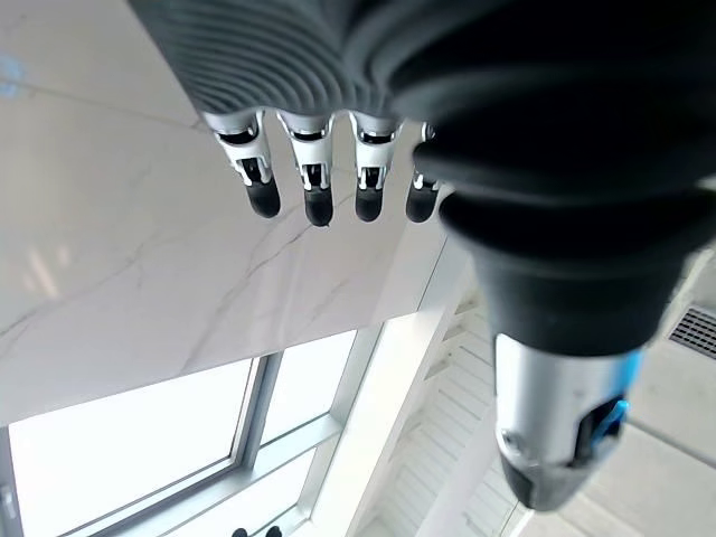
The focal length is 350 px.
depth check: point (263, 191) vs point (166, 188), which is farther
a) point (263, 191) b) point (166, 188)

b

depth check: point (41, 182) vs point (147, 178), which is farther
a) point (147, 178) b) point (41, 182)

a

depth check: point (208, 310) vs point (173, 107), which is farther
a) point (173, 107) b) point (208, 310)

b

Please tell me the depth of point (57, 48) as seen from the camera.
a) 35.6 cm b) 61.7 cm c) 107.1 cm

b

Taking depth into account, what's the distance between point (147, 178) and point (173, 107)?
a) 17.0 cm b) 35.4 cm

a

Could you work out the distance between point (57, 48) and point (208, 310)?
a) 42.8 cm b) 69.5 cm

b

